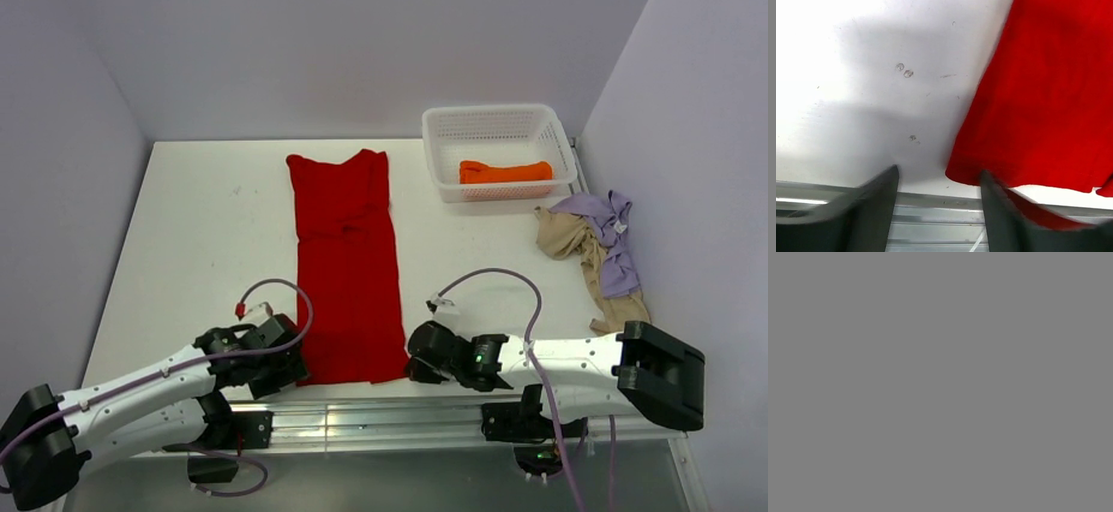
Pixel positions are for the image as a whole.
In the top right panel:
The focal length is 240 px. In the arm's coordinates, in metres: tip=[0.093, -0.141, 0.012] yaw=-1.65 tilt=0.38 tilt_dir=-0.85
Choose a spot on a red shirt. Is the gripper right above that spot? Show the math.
Red shirt: at (1057, 101)
Spot straight below the gripper: (935, 164)
Gap right in the picture ≈ 0.076 m
Gap up in the picture ≈ 0.039 m
Picture right, in the arm's axes = (cos(yaw), sin(yaw)) = (cos(-1.65), sin(-1.65)) = (-0.079, -0.997)
Picture up, in the arm's axes = (-sin(yaw), cos(yaw)) = (0.997, -0.079)
Move = gap right · picture right + gap up · picture up = 0.076 · (-0.079, -0.997) + 0.039 · (0.997, -0.079) = (0.033, -0.079) m
Goal = tip + move = (0.093, -0.141) + (0.033, -0.079) = (0.126, -0.220) m
Length of the move = √(0.033² + (-0.079)²) = 0.086 m
Lined up (within 0.02 m)? 0.086 ≥ 0.02, so no
